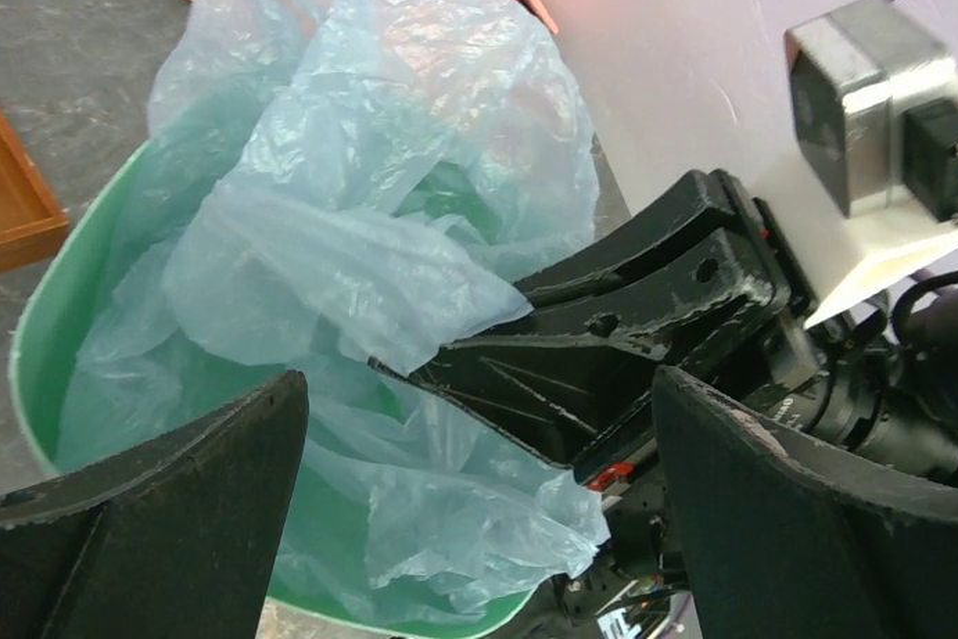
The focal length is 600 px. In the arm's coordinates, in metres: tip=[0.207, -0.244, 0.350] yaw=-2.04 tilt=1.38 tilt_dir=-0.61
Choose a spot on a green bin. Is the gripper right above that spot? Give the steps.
Green bin: at (61, 307)
Where the gripper would land: (326, 451)
Error right in the image ≈ -0.090 m
Error up in the image ≈ 0.032 m
Image right, in the arm's axes = (cos(yaw), sin(yaw)) = (cos(-2.04), sin(-2.04)) = (-0.452, -0.892)
Image up, in the arm's axes = (-sin(yaw), cos(yaw)) = (0.892, -0.452)
Move = error right × image right + error up × image up = -0.090 × (-0.452, -0.892) + 0.032 × (0.892, -0.452) = (0.069, 0.066) m
New position = tip + move = (0.207, -0.244) + (0.069, 0.066) = (0.276, -0.178) m
Length of the move = √(0.069² + 0.066²) = 0.095 m
Lined up (within 0.02 m)? 0.095 ≥ 0.02, so no
